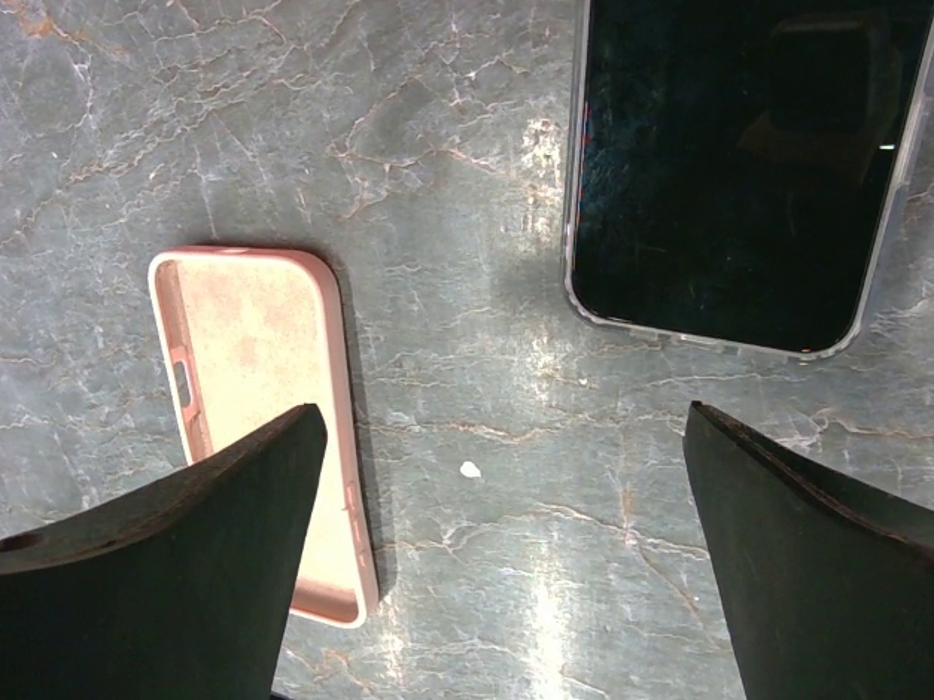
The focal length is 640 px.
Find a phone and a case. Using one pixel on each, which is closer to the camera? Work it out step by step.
Phone: pixel (748, 105), depth ≈ 14.2 cm
Case: pixel (248, 312), depth ≈ 23.0 cm
Compare the depths: 14.2 < 23.0
Answer: phone
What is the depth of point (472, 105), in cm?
17.5
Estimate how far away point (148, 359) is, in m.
0.26
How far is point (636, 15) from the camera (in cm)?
14.4
